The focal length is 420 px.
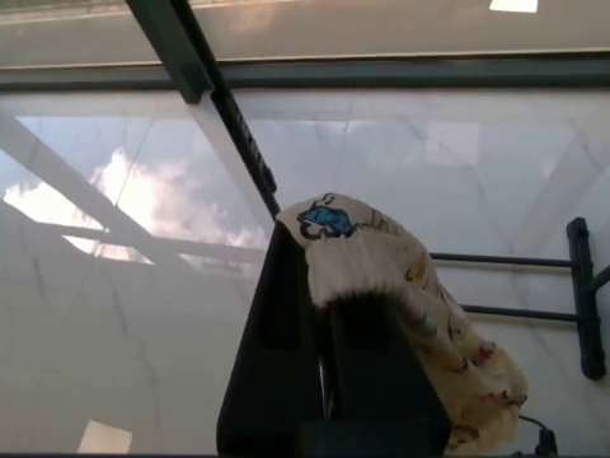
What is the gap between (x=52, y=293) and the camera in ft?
4.179

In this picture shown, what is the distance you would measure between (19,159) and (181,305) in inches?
36.39

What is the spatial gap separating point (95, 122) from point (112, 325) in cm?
77.3

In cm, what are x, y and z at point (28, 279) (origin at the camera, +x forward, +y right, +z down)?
(130.5, -92.3, 16.8)

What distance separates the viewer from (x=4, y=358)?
121.6cm

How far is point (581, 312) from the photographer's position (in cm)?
108.7

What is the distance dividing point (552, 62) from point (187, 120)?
116.4 centimetres

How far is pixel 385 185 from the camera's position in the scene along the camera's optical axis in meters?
1.273

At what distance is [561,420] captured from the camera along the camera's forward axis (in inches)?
40.54

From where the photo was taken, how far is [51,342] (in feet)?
3.976

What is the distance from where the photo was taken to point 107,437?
42.83 inches

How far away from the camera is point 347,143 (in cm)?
133.7

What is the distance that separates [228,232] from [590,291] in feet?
3.188

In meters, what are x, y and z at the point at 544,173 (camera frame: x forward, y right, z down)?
(1.220, 0.670, -0.156)

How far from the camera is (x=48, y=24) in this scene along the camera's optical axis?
133.5 centimetres

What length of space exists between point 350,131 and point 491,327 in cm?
70.2

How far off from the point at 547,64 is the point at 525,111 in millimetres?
151

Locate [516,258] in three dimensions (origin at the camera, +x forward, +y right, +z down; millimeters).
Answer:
(1144, 557, 79)
